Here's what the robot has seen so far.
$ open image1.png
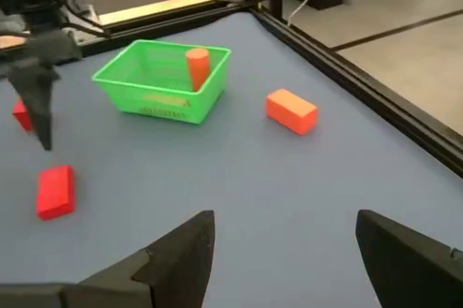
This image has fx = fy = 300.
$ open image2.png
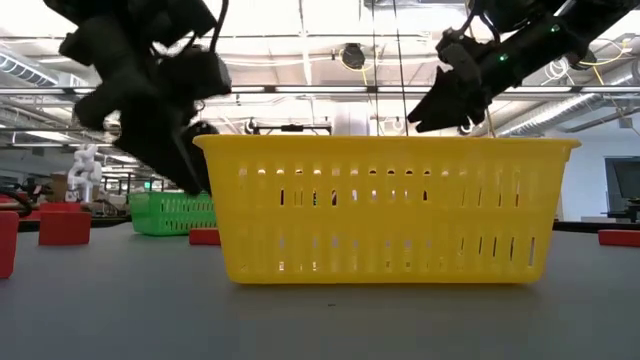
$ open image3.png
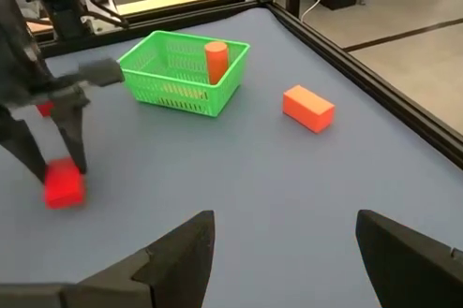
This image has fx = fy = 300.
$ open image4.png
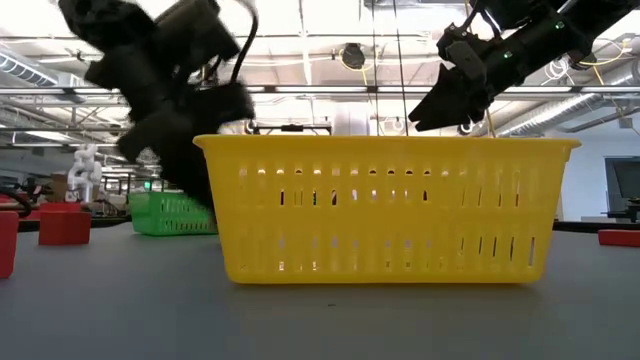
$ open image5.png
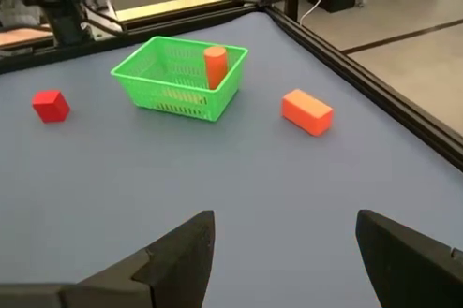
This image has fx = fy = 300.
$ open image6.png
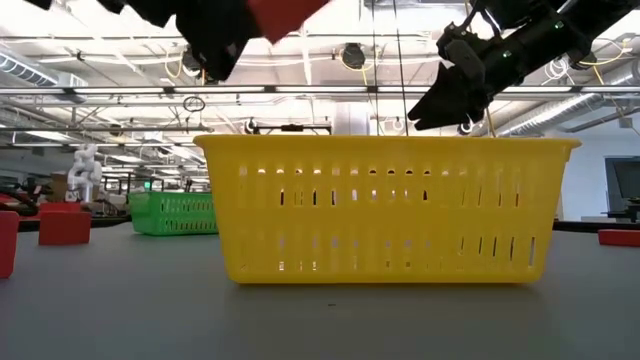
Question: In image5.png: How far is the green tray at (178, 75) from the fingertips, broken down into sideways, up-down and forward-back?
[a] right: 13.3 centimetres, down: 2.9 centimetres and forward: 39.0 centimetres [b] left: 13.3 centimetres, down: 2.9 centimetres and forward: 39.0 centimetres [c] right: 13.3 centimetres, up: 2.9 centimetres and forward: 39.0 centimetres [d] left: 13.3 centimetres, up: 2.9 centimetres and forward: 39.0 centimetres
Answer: d

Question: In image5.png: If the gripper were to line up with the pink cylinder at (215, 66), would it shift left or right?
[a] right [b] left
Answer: b

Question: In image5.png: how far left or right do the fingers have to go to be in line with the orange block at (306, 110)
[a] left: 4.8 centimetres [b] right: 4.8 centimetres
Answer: b

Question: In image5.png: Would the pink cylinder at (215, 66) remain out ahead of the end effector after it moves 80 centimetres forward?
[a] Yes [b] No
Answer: b

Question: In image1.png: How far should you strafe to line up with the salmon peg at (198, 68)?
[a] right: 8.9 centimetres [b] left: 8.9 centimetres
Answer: b

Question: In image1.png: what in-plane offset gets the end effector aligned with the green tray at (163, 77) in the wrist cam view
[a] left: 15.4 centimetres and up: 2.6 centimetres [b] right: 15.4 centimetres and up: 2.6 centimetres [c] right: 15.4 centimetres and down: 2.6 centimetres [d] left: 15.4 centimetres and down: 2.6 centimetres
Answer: a

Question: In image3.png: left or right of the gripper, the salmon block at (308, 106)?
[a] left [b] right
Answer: b

